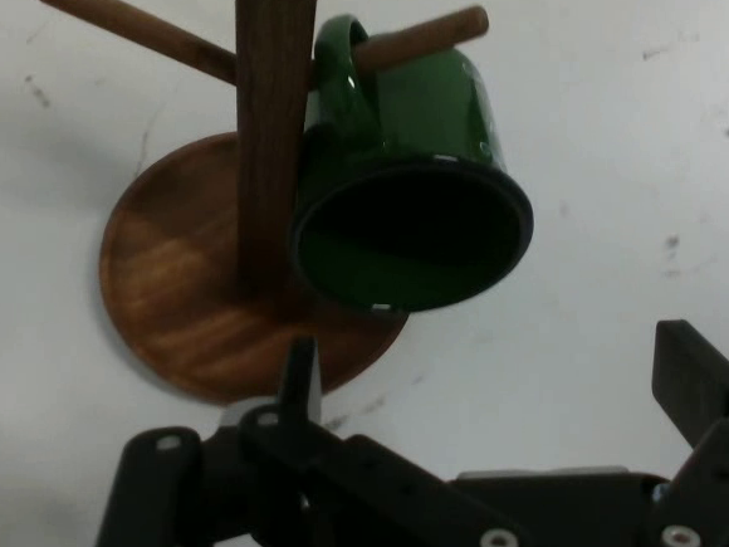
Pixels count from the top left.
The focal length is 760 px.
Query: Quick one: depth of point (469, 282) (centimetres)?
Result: It's roughly 30.5 centimetres from the lens.
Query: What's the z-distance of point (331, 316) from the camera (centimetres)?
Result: Roughly 35.6 centimetres from the viewpoint.
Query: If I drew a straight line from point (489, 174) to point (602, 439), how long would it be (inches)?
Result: Straight line: 6.4 inches.
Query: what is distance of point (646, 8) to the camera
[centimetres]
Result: Point (646, 8) sits about 51.3 centimetres away.
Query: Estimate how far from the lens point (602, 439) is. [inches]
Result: 14.0 inches.
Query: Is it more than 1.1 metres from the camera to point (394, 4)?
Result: No
